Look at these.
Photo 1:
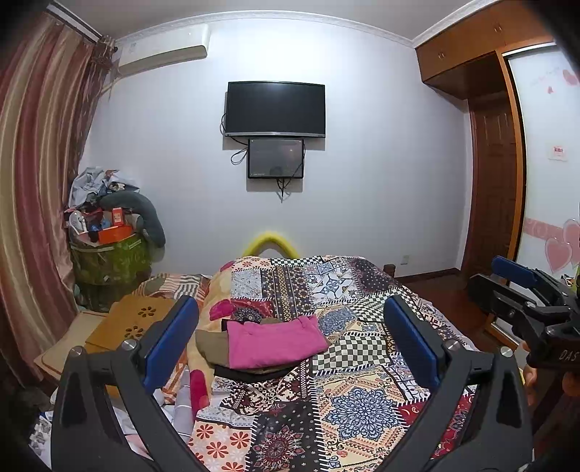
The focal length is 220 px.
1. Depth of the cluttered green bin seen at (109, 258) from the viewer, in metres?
Looks like 1.10 m.
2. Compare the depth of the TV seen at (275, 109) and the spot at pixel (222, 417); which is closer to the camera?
That's the spot at pixel (222, 417).
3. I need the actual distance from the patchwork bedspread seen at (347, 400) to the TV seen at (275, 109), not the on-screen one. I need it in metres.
They're about 1.64 m apart.
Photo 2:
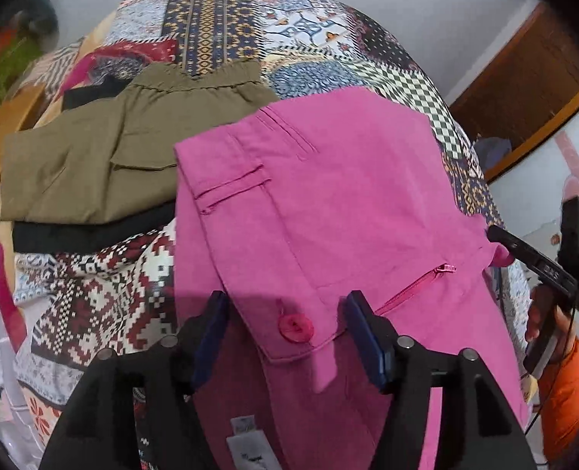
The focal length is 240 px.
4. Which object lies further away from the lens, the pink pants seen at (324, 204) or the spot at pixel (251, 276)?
The pink pants seen at (324, 204) are more distant.
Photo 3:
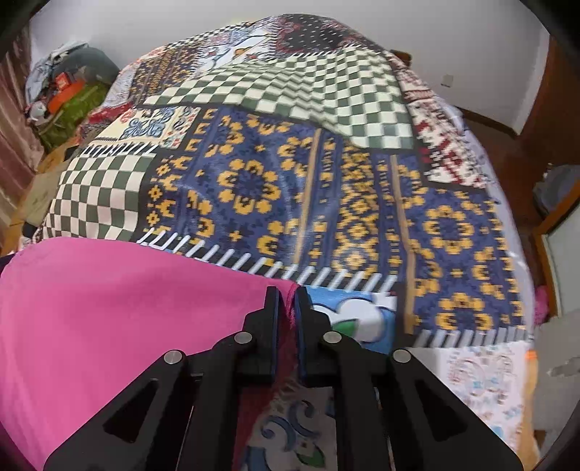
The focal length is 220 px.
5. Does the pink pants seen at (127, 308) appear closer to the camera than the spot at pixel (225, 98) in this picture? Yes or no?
Yes.
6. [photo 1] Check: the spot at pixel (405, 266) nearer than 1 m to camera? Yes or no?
No.
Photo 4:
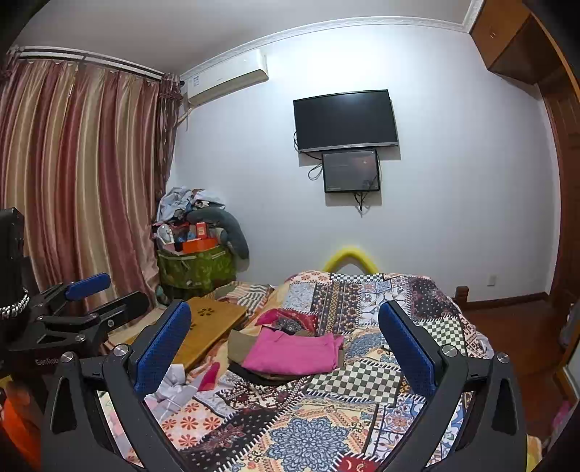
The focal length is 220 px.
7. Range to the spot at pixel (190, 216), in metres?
It's about 1.81 m away.
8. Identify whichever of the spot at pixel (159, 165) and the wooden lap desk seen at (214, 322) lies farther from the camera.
It's the spot at pixel (159, 165).
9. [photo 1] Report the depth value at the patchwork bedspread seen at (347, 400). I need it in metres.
I'd say 0.32 m.
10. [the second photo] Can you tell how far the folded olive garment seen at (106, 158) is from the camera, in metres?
I'd estimate 0.16 m.
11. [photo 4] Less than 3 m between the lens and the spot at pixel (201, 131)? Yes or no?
Yes.
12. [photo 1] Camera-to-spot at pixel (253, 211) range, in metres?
I'd estimate 1.65 m.
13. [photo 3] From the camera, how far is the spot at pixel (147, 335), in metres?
It's roughly 0.09 m from the lens.
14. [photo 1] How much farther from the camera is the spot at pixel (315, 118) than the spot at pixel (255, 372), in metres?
It's 1.01 m farther away.
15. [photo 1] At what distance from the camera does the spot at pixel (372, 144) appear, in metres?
It's roughly 1.65 m from the lens.
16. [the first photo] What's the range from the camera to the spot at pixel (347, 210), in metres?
About 1.76 m from the camera.
